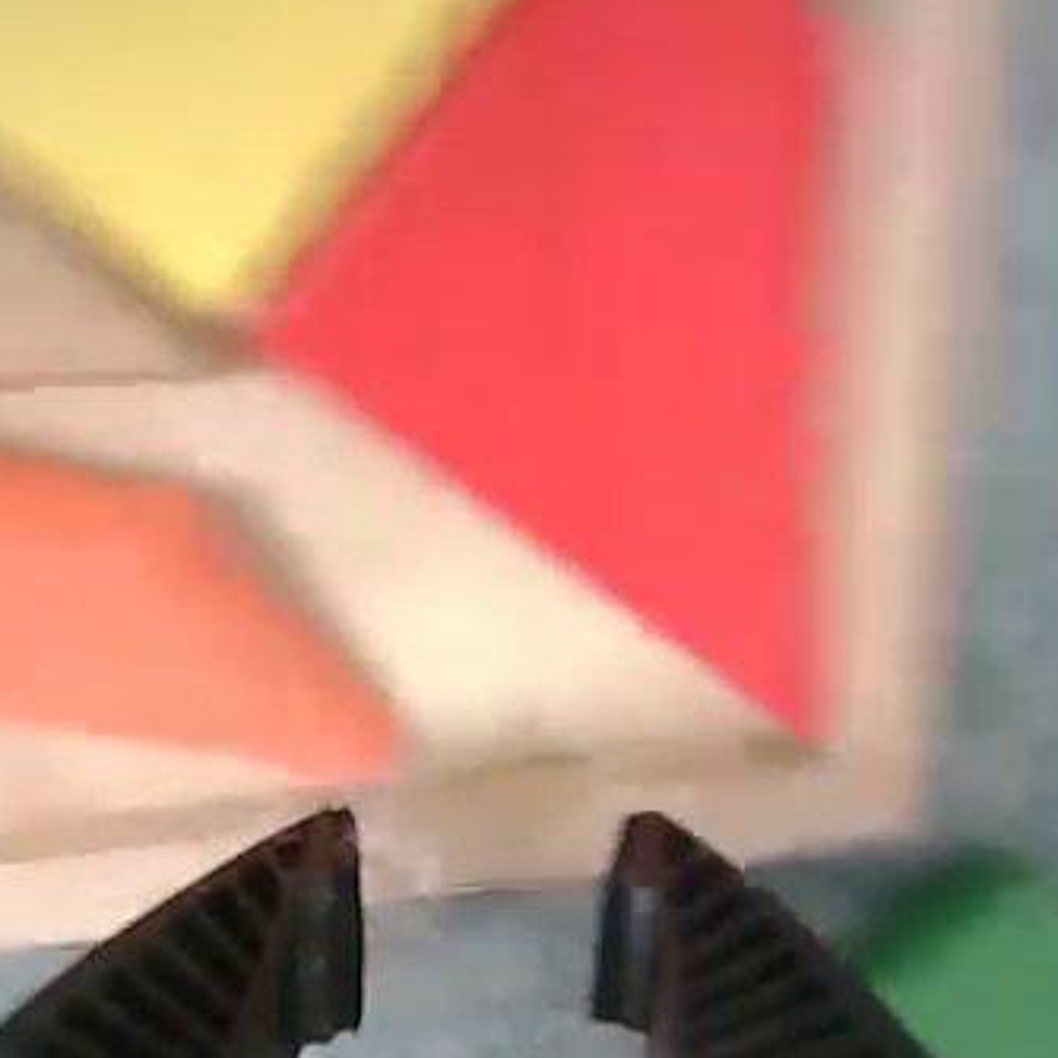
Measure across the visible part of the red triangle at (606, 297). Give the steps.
True size ≈ 4.5 cm
Edge pixels: (281, 291), (809, 302)
Size in pixels = √((809 − 281)² + (302 − 291)²) = 528 px
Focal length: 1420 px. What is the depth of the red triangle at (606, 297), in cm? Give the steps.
Distance = focal length × true size / size in pixels = 1420 × 4.5 / 528 = 12.1 cm
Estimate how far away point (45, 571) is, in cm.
12.9
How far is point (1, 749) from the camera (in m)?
0.147
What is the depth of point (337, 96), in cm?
11.3
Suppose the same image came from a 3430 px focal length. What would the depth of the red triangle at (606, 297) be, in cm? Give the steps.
Distance = focal length × true size / size in pixels = 3430 × 4.5 / 528 = 29.2 cm
